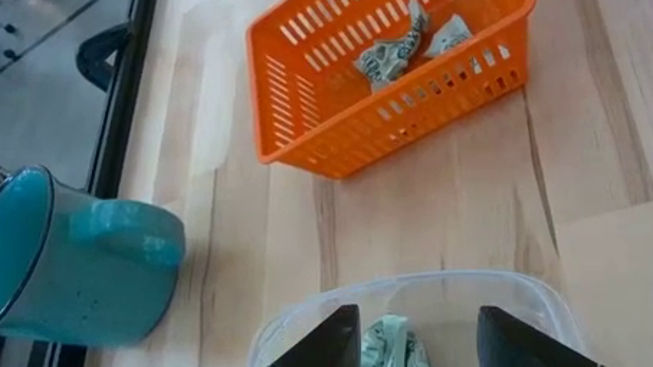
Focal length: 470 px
Input: If the right half of the photo were blacked out, could you still see the teal cup?
Output: yes
Input: Suppose the right side of the image were blacked out. Would the teal cup be hidden?
Output: no
